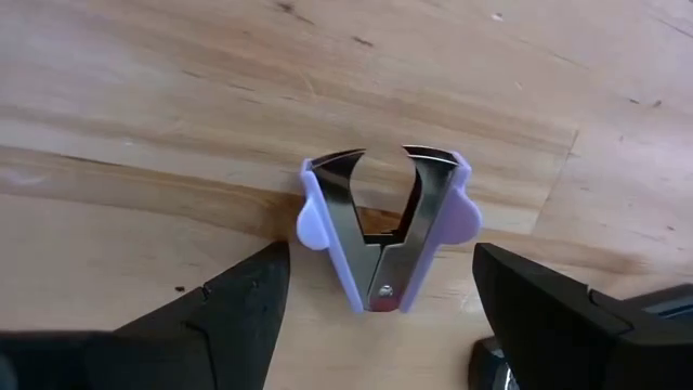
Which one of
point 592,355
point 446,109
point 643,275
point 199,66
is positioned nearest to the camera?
point 592,355

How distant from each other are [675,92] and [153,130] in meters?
0.174

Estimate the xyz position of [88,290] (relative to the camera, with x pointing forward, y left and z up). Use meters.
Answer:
(0.103, 0.077, -0.027)

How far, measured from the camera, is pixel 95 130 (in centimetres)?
8.6

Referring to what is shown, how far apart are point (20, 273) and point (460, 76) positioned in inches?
5.36

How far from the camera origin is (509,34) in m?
0.101

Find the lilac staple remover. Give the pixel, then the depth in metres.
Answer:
(409,251), 0.102 metres

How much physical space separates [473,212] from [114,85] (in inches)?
3.78

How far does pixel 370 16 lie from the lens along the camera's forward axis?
3.56 inches

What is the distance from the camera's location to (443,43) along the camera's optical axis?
3.86 inches

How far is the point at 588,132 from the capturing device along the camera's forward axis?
0.124 m

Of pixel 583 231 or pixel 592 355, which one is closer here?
pixel 592 355

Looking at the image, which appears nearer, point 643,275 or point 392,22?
point 392,22

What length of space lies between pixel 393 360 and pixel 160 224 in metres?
0.107

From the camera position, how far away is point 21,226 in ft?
0.298

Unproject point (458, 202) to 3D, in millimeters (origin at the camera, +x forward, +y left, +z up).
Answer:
(94, -29, -1)

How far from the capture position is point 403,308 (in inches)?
4.48

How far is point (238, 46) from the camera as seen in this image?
86 millimetres
